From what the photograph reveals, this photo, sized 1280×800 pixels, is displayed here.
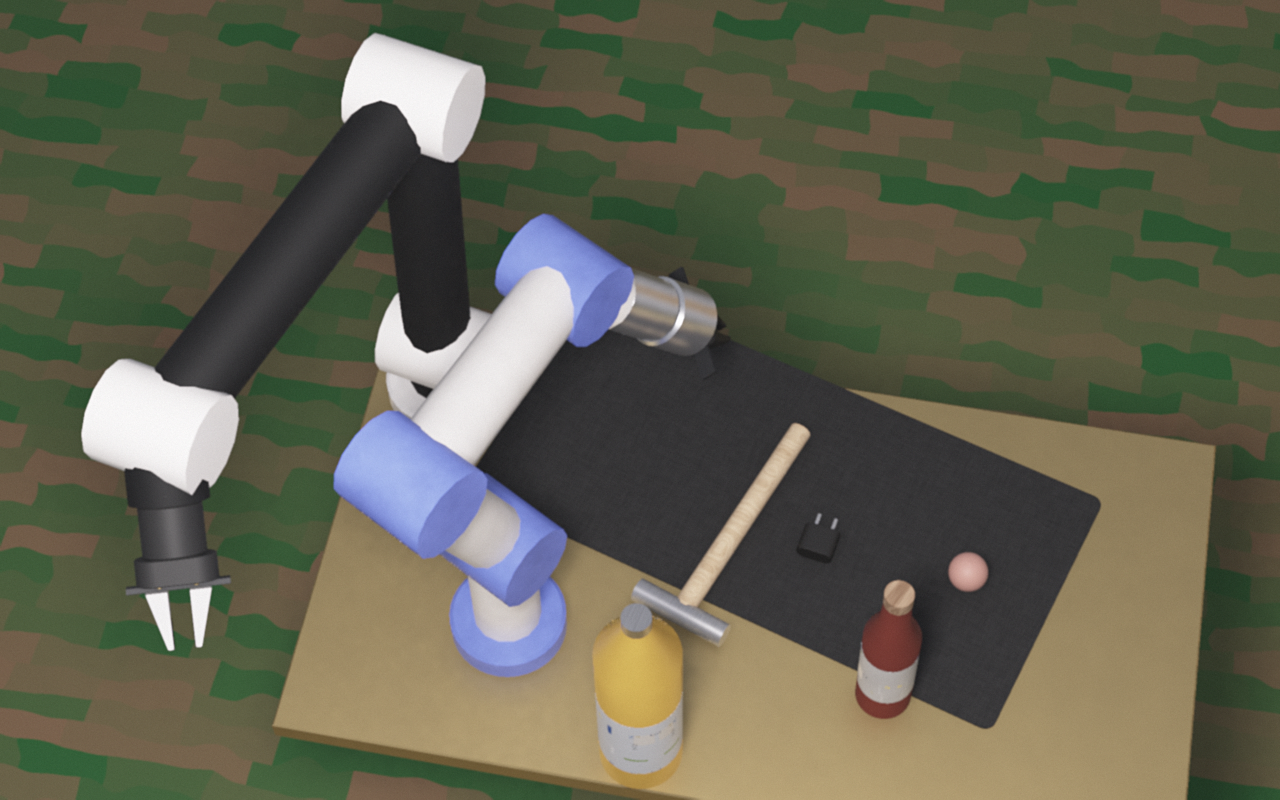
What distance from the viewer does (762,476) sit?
2.720m

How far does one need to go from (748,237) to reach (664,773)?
1501 millimetres

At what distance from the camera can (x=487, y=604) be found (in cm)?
254.0

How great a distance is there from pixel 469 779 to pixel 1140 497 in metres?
1.126

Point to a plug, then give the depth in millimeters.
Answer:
(818, 541), 2680 millimeters

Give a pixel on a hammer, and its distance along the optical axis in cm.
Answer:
(722, 549), 267.1 cm

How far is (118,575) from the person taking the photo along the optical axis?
358.0 cm

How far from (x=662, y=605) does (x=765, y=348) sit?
1.187 m

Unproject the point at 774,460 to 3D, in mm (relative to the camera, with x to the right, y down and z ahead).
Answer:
(151, 68, 2730)

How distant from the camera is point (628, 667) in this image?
2.341m

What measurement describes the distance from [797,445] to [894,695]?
0.339 meters

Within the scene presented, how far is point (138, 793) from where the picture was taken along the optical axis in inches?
133.79

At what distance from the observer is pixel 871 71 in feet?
13.318

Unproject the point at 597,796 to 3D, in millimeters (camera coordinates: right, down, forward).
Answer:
(-59, 551, 3386)

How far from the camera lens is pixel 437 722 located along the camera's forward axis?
2597 millimetres

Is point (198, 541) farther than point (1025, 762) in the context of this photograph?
No

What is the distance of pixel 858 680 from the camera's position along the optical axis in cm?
256.3

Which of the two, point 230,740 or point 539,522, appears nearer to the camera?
point 539,522

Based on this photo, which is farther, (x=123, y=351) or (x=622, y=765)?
(x=123, y=351)
